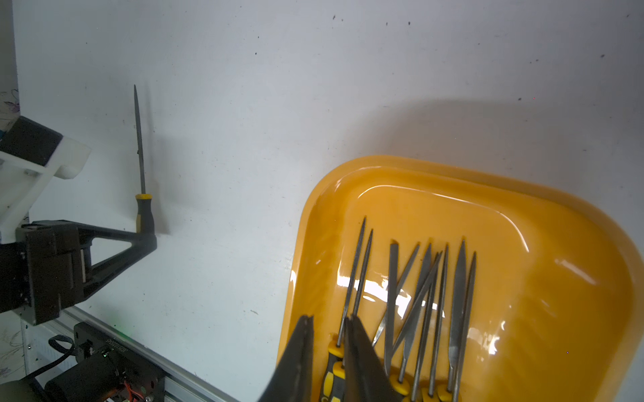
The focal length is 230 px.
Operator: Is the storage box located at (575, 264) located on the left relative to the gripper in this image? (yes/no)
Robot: no
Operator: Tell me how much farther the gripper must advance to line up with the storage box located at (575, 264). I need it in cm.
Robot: 4.3 cm or so.
